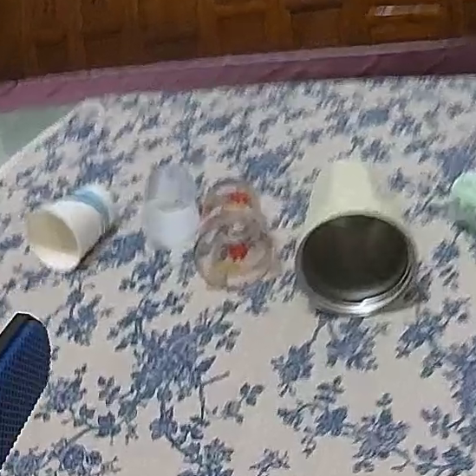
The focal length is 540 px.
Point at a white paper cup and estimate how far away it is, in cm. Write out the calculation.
Location: (62, 231)
Edge pixels: (60, 199), (87, 254)
Apparent span = sqrt((87 - 60)**2 + (254 - 199)**2) = 61 px
Physical span ~ 5.9 cm
Distance = focal length * physical span / apparent span = 540 * 5.9 / 61 = 52.2 cm
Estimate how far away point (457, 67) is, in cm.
118.9
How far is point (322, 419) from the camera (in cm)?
31.7
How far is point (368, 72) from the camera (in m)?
1.240
